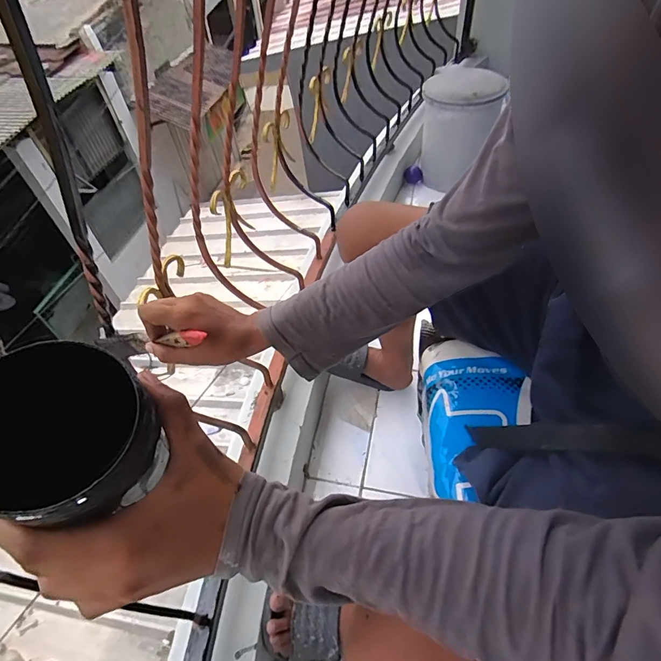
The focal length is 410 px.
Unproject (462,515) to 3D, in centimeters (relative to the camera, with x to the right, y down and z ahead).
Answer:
(8.9, 12.5, 27.9)

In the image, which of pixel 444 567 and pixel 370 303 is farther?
pixel 370 303

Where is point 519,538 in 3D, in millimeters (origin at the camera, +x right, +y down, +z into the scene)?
(118, 130, 259)

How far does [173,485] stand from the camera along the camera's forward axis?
24.0cm

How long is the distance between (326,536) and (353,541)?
0.017 meters

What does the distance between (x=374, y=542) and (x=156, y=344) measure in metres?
0.334

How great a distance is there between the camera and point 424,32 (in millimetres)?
1674

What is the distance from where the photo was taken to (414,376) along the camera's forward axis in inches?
36.81

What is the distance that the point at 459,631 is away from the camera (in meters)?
0.246

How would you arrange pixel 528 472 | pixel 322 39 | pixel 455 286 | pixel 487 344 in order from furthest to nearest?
pixel 322 39 > pixel 487 344 > pixel 455 286 > pixel 528 472

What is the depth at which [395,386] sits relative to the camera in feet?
3.068

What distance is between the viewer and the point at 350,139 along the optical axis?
141.6 cm

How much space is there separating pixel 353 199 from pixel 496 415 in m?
0.857

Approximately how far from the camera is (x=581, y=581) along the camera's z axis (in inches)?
9.39

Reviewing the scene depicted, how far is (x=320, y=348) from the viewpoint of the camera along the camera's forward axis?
1.610 feet

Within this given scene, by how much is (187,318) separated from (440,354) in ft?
1.225

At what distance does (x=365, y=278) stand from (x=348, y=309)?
4.0 centimetres

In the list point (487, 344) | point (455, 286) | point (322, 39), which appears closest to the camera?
point (455, 286)

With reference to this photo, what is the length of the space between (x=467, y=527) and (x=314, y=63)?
1.134m

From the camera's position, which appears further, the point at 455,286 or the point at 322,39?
the point at 322,39

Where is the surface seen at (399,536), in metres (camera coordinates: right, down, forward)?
(0.043, 0.130, 0.261)

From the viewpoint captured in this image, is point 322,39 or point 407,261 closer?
point 407,261

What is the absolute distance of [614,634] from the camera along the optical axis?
221 millimetres
